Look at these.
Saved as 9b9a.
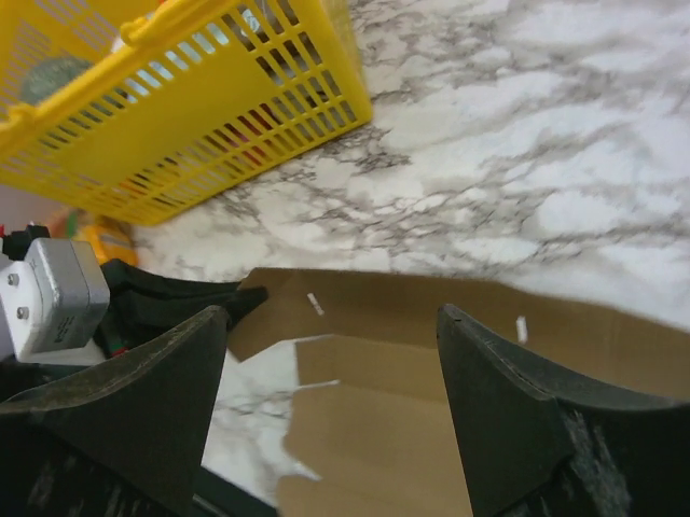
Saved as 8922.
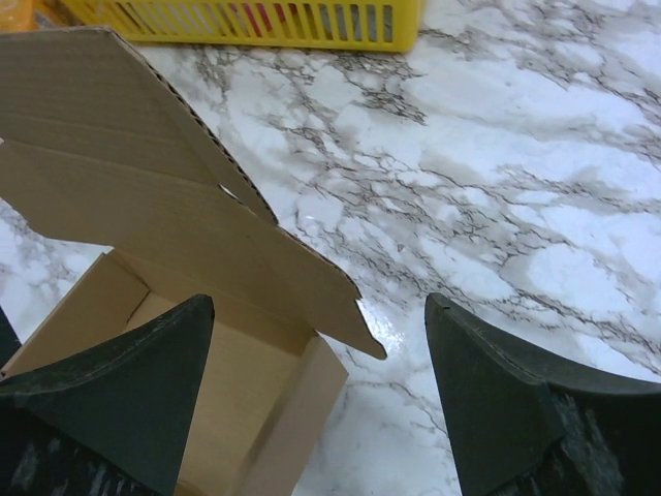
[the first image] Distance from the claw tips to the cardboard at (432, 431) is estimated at ten inches.
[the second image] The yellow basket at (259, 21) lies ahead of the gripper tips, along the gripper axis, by thirteen inches.
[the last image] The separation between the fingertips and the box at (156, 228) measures three inches.
